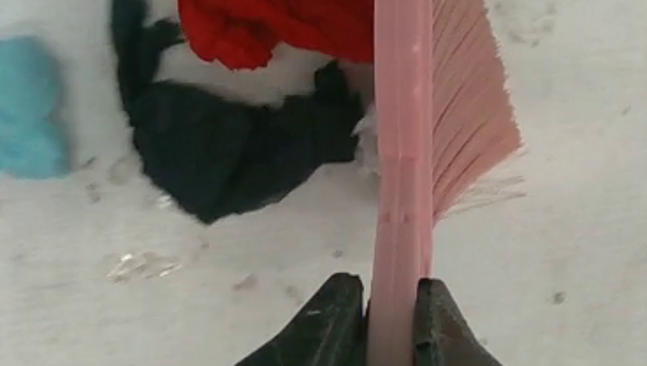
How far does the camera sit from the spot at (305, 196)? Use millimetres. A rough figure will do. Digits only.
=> 257
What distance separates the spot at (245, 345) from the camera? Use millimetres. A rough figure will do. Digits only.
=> 268
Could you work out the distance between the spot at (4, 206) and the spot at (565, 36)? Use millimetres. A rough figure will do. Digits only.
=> 190
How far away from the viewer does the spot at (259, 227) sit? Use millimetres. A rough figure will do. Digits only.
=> 257
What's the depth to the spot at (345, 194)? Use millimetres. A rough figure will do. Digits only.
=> 261
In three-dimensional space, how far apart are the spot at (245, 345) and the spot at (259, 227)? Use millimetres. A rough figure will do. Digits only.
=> 43
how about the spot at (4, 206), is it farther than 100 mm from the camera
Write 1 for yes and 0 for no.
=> 1
